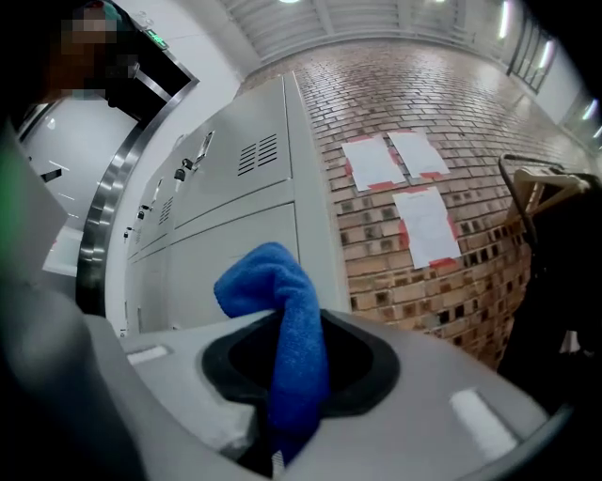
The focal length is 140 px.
Need the closer of pixel (335,278) and pixel (266,155) to the camera.
pixel (335,278)
Estimate depth: pixel (184,272).
about 19.2 centimetres
Which is nearest the camera out of pixel (215,244) and pixel (255,256)?
pixel (255,256)
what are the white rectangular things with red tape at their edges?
sheets of paper
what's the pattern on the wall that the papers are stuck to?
rows of bricks
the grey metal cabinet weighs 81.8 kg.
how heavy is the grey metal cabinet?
81.8 kg
So is the blue cloth at (287,330) further from the camera than 5 centimetres, would you say? Return a boolean.
true
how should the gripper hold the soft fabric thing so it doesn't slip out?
pinch it firmly around a thick fold
